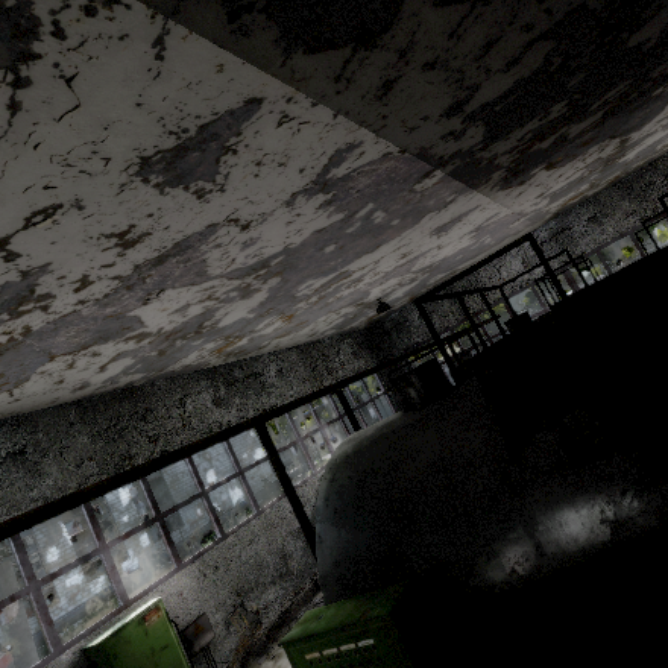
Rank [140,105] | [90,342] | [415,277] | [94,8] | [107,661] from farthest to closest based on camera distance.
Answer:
1. [415,277]
2. [107,661]
3. [90,342]
4. [140,105]
5. [94,8]

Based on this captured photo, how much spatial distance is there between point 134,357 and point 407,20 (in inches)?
327

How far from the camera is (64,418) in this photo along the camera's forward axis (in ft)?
36.3

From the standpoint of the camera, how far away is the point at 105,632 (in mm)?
9804

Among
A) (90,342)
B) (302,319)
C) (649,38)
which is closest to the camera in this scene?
(649,38)

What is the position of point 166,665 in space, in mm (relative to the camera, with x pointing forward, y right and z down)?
(9890, -3042, 6171)

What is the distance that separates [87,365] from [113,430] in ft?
9.36

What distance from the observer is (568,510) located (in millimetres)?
4016

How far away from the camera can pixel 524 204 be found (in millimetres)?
13188

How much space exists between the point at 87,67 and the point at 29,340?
16.3 feet

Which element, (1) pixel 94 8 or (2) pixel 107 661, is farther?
(2) pixel 107 661

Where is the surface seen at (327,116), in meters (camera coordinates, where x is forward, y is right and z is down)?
(5.00, -0.05, -2.28)

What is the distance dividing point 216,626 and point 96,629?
2.59 meters

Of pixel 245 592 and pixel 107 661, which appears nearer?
pixel 107 661

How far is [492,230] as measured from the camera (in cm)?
1461

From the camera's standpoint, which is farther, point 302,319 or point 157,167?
point 302,319

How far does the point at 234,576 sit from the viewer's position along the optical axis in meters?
12.3

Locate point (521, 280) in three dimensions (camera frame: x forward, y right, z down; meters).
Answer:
(19.04, 7.75, -2.23)

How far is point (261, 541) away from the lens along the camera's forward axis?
1329 cm

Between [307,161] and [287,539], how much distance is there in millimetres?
11268

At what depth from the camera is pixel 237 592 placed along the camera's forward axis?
12.1 m

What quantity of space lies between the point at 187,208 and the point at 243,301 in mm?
4403

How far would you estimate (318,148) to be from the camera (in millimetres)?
5531
